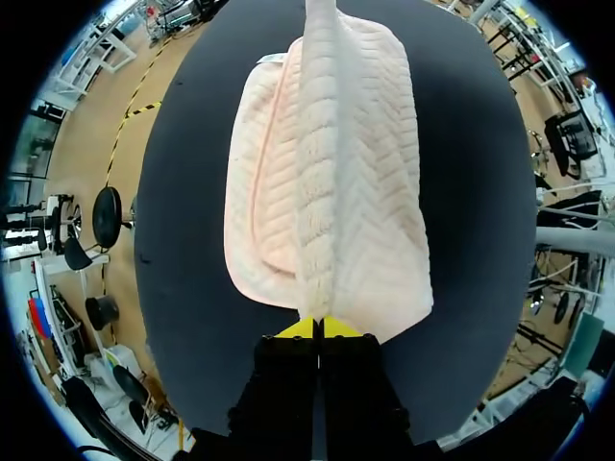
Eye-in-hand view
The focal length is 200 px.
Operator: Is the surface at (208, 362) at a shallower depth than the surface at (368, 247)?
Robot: no
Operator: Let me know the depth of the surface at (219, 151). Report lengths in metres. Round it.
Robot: 0.20 metres
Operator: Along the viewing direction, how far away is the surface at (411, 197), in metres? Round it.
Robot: 0.19 metres
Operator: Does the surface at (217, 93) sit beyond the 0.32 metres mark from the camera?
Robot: no
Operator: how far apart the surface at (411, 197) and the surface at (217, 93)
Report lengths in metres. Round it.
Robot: 0.28 metres
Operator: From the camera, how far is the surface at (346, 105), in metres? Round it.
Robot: 0.18 metres
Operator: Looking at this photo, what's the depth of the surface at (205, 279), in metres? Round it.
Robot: 0.21 metres
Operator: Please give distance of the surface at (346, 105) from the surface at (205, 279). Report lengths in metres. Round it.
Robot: 0.25 metres
